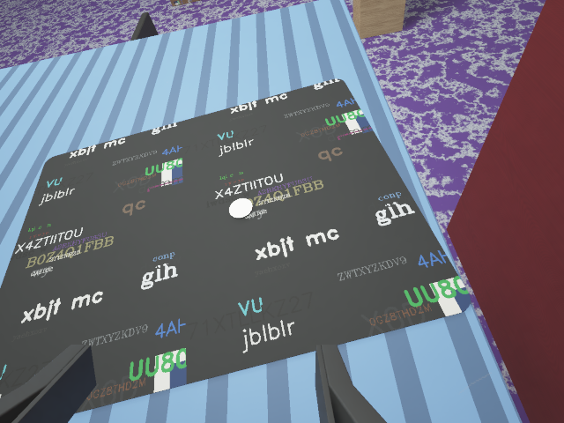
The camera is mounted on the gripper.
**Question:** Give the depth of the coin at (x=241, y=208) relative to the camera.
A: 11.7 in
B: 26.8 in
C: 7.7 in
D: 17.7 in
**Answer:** A

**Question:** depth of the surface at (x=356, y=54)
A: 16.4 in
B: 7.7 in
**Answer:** A

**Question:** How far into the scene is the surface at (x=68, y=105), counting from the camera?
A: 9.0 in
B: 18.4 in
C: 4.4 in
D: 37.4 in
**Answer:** B

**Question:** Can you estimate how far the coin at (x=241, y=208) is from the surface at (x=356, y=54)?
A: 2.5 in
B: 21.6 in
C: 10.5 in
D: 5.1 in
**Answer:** C

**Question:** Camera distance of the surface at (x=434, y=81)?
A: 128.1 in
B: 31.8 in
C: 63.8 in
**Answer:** C

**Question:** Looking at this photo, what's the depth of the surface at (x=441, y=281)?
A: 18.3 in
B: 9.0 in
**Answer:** B

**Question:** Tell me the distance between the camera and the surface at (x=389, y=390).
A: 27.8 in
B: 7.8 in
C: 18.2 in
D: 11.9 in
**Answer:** B

